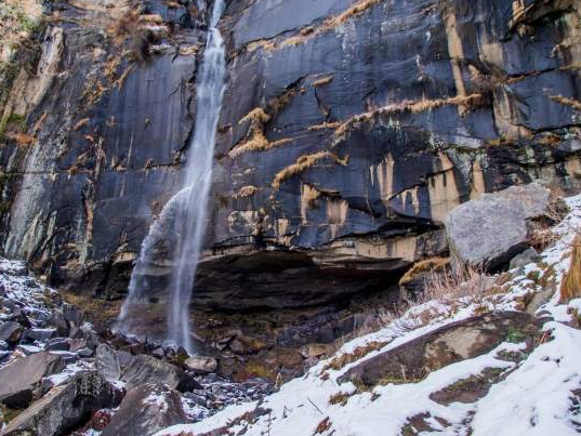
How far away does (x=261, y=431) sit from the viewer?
457 cm

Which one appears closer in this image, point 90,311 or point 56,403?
point 56,403

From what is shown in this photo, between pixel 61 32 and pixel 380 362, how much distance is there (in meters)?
21.2

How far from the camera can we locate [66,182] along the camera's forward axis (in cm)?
1725

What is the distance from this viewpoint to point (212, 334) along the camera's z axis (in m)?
15.4

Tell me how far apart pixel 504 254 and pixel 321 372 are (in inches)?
148

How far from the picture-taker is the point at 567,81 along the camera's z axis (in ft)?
36.6

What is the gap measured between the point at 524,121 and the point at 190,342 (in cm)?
1101

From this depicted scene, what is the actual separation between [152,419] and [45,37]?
1929 centimetres

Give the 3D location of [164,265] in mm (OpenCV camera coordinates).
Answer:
(-4036, 1527, 15074)

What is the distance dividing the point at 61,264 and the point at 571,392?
17.0m

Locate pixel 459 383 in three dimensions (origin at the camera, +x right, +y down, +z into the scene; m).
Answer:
(1.16, 1.14, 3.37)

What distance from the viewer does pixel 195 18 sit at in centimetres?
2062

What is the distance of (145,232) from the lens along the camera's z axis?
1553 cm

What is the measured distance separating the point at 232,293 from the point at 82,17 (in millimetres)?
14729

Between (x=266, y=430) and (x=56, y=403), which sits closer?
(x=266, y=430)

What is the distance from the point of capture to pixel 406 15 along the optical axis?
44.0 ft

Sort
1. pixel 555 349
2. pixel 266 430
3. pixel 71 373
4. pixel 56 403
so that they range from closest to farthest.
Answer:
pixel 555 349 → pixel 266 430 → pixel 56 403 → pixel 71 373

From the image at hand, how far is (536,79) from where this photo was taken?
11437mm

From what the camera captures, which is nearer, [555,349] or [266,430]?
[555,349]

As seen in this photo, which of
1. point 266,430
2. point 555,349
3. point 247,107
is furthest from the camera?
point 247,107

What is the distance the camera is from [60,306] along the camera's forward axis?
14540 mm

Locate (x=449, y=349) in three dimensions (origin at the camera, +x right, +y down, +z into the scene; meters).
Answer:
(1.32, 1.10, 4.07)
